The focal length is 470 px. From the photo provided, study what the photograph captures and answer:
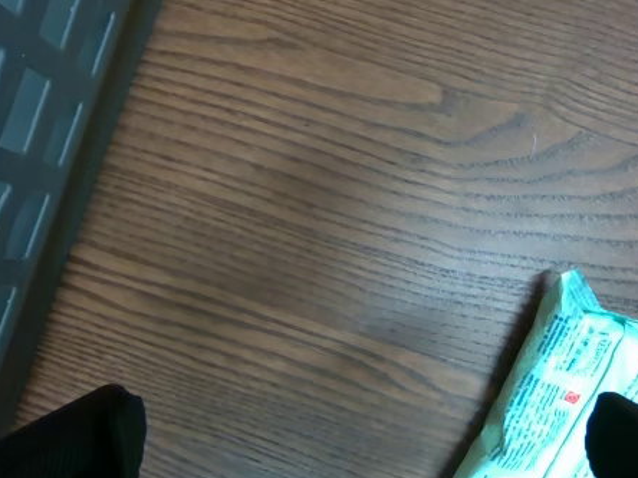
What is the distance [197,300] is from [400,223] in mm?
100

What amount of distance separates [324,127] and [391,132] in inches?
1.25

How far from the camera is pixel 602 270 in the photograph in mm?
201

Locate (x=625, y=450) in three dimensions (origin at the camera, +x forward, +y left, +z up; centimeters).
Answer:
(7.7, -5.5, -3.8)

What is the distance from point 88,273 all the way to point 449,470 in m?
0.189

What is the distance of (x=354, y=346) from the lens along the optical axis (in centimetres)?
21.1

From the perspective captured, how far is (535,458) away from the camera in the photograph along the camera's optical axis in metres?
0.178

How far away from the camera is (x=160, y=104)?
0.230 meters

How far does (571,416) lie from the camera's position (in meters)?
0.175

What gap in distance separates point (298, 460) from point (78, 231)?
147 millimetres

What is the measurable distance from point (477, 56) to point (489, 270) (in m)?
0.101

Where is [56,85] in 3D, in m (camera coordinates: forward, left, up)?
(0.168, 0.089, 0.053)

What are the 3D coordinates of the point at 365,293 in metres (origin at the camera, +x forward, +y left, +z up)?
(0.212, -0.022, -0.025)

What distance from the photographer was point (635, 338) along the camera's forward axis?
16.9 cm

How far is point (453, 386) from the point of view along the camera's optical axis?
0.205 meters

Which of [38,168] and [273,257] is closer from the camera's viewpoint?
[38,168]

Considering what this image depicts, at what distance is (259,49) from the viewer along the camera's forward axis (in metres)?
0.227

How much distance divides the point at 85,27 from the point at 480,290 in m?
0.187

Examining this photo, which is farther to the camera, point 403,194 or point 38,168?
point 403,194

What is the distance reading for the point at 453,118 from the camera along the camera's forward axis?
0.214 meters

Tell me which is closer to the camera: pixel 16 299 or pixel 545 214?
pixel 16 299
